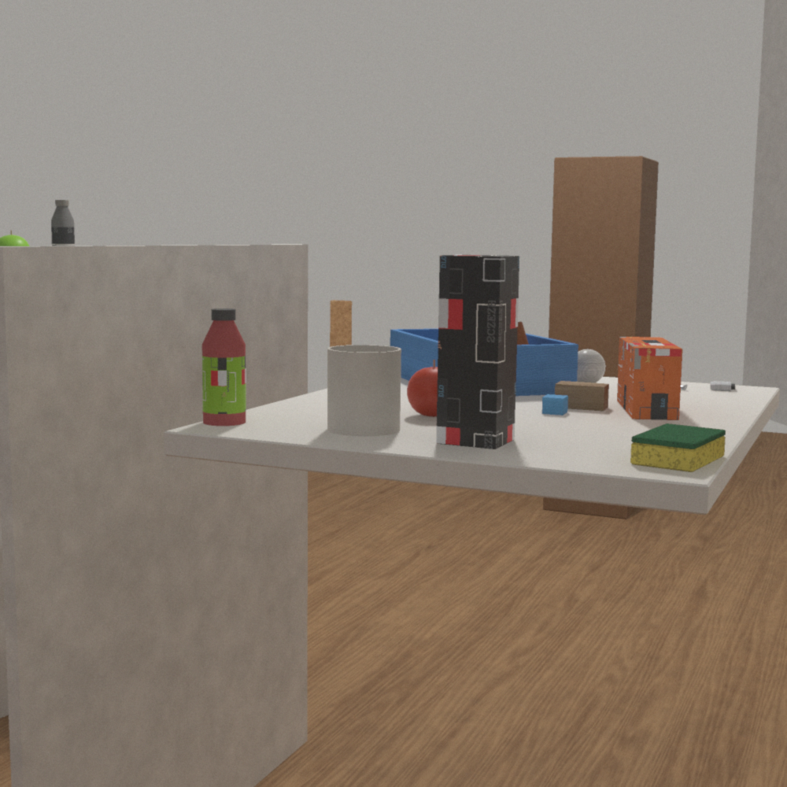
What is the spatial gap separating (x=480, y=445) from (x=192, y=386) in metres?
0.68

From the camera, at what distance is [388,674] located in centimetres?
256.6

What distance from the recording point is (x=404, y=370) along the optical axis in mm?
1808

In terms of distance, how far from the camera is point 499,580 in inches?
128.83

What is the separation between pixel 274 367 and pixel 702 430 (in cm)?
97.8

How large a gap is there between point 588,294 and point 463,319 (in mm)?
2808

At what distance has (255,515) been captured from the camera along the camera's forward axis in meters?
1.97

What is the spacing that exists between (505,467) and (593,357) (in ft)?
2.12

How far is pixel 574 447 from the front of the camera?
124.4 centimetres

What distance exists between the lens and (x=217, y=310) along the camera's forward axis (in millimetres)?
1344

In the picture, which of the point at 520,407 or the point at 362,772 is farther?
the point at 362,772

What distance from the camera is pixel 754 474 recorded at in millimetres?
4776

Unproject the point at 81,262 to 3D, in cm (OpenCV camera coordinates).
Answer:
(-42.3, -17.8, 150.0)

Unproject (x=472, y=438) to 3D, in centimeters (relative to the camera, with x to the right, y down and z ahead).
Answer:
(8.8, 5.1, 123.5)

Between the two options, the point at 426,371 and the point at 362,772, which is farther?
the point at 362,772

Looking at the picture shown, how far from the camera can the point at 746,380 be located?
6501 mm

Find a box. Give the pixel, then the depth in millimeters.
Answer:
(477,350), 1220 millimeters

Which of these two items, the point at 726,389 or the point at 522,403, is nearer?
the point at 522,403

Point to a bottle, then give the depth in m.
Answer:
[223,371], 1.342 m
